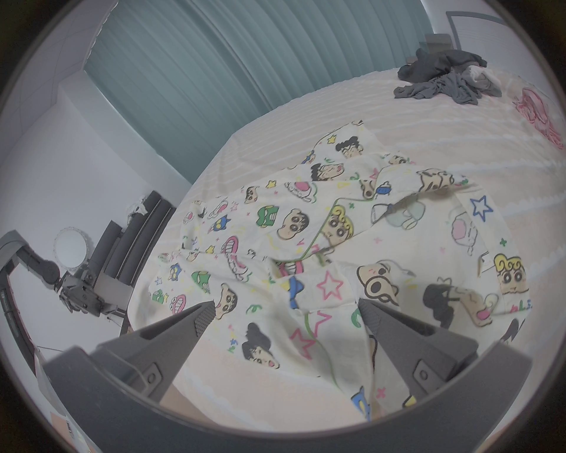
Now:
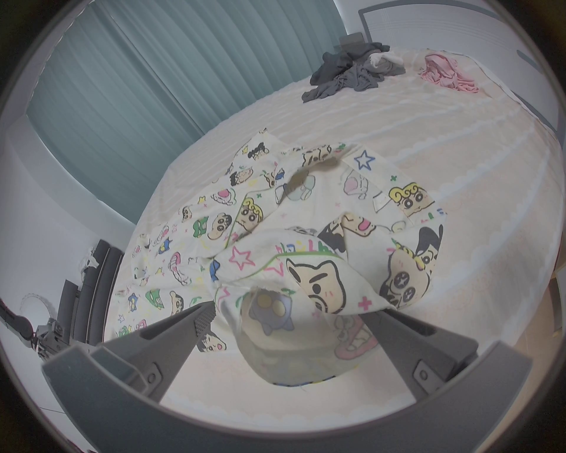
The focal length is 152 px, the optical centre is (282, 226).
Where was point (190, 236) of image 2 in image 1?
[252, 222]
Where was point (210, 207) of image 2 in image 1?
[282, 197]
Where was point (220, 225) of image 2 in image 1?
[294, 225]
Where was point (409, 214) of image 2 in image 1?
[504, 291]
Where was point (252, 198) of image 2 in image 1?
[343, 207]
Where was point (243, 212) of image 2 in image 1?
[331, 223]
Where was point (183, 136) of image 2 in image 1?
[251, 108]
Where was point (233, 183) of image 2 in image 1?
[315, 177]
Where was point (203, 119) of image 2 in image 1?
[274, 95]
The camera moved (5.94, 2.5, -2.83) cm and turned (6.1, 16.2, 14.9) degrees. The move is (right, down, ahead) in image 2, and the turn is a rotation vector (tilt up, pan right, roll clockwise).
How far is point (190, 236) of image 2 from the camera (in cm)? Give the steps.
In image 1: (252, 222)
Lens distortion: too large to triangulate
Depth ~ 27.4 cm
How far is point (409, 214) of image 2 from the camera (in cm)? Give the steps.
In image 1: (504, 291)
Lens distortion: too large to triangulate
Depth ~ 12.1 cm
